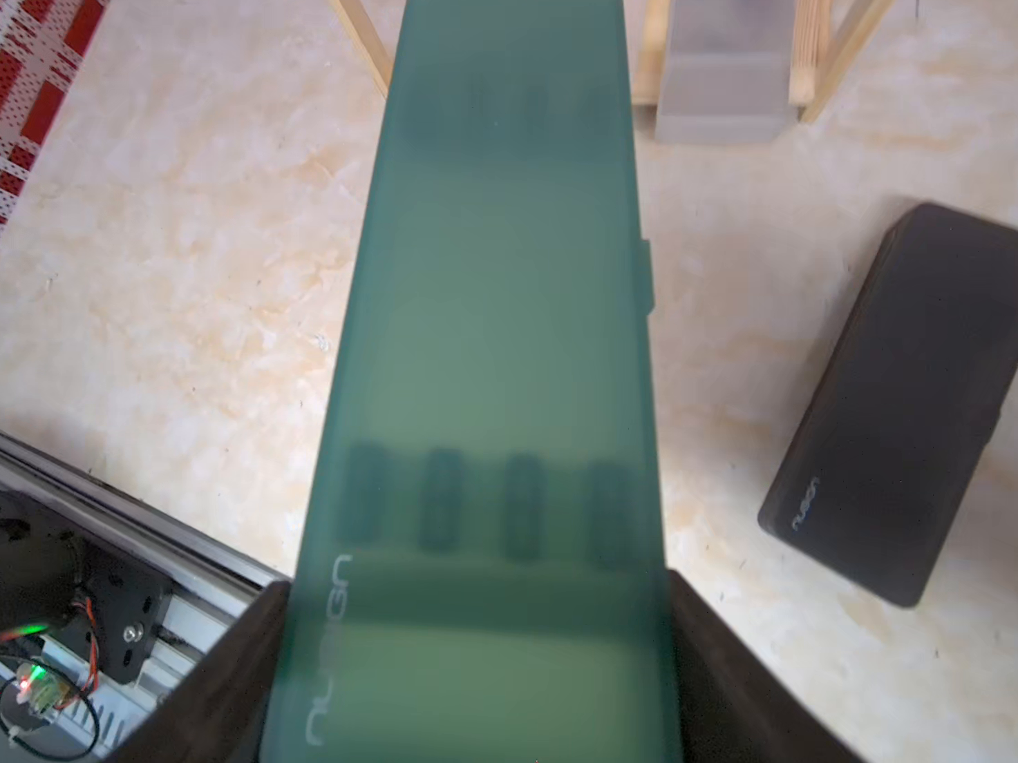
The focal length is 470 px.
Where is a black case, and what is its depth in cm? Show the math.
Pixel: (911, 400)
Opposite edges: (833, 569), (987, 220)
Apparent size = √((987 − 833)² + (569 − 220)²) = 381 px
True size ≈ 20.1 cm
Distance = focal length × true size ÷ apparent size = 470 × 20.1 ÷ 381 = 24.8 cm
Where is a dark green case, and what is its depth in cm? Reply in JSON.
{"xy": [502, 299], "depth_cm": 11.0}
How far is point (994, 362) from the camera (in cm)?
23.9
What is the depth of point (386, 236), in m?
0.119
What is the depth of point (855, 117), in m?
0.314
